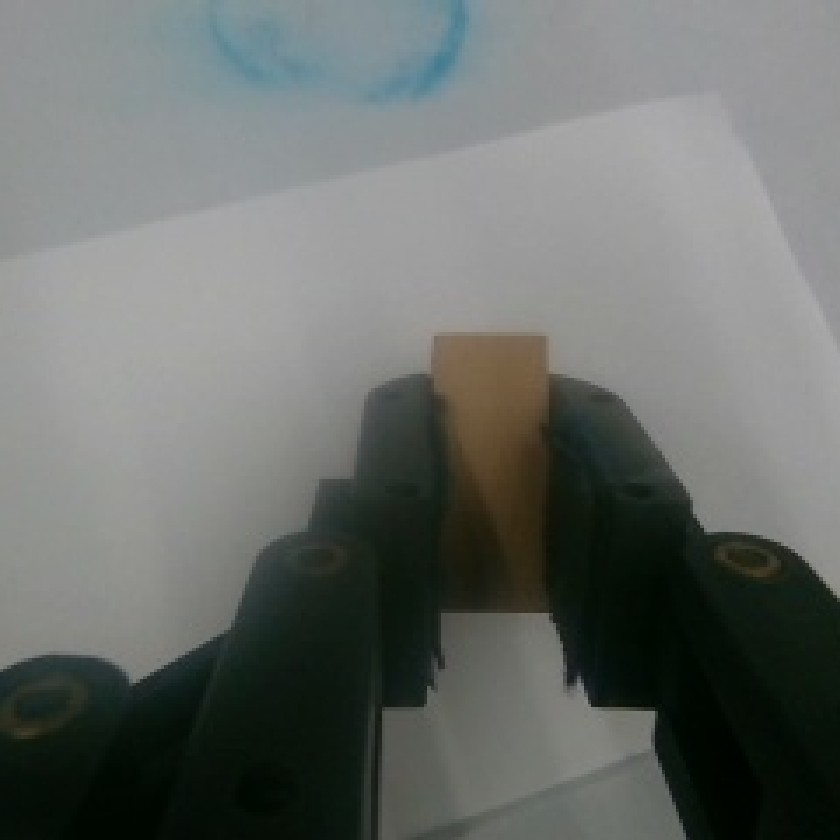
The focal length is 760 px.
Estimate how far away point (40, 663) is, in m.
0.065
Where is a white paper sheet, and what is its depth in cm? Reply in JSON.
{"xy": [141, 404], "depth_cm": 12.1}
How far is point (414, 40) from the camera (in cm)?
14.1
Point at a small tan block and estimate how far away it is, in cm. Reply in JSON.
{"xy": [491, 463], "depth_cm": 9.9}
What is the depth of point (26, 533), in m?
0.115
